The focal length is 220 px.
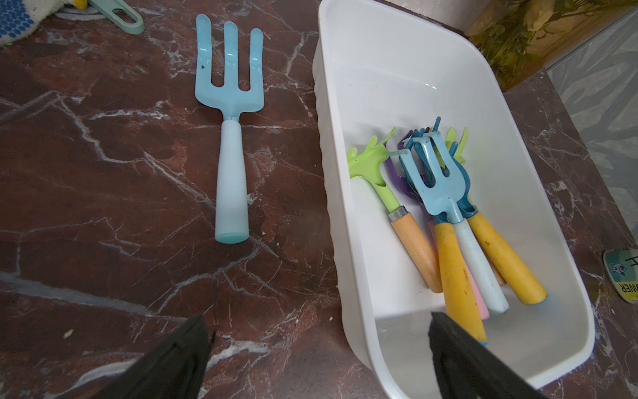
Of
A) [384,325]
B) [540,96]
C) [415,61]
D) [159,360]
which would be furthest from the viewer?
[540,96]

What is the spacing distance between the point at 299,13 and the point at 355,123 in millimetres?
176

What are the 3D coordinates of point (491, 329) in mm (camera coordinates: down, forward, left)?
(126, 230, -179)

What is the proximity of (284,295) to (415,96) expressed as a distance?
1.033 feet

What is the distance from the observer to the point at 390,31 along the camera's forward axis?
27.7 centimetres

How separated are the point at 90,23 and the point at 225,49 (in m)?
0.116

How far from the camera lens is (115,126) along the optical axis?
0.186 meters

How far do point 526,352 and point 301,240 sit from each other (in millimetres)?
210

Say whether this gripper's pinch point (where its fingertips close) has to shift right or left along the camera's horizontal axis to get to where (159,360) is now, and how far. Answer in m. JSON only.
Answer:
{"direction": "left", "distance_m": 0.050}

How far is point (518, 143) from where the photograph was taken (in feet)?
0.873

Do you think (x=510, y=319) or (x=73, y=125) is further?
(x=510, y=319)

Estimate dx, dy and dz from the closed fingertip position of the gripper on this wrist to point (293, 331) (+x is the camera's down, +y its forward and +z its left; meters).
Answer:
(0.051, 0.088, 0.020)

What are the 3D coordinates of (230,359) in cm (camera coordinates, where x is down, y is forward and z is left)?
(11.0, 16.3, 6.4)

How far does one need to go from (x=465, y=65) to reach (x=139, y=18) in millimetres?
391

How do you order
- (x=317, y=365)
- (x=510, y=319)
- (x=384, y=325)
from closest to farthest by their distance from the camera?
(x=317, y=365) → (x=384, y=325) → (x=510, y=319)

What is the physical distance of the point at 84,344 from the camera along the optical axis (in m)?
0.140

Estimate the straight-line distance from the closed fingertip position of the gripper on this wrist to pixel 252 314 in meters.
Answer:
0.103

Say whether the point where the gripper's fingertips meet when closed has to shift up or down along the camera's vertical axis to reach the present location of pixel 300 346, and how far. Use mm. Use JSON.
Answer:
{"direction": "down", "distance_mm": 62}

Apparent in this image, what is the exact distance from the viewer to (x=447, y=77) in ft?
1.080

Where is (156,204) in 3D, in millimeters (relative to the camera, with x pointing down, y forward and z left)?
(5, 178, 128)

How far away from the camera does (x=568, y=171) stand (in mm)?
444

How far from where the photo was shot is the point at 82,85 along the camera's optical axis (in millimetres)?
187

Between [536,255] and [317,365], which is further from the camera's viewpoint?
[536,255]

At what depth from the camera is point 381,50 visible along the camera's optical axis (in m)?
0.296

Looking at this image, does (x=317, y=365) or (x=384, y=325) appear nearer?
(x=317, y=365)

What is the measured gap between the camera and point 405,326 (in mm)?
213

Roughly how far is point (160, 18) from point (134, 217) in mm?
202
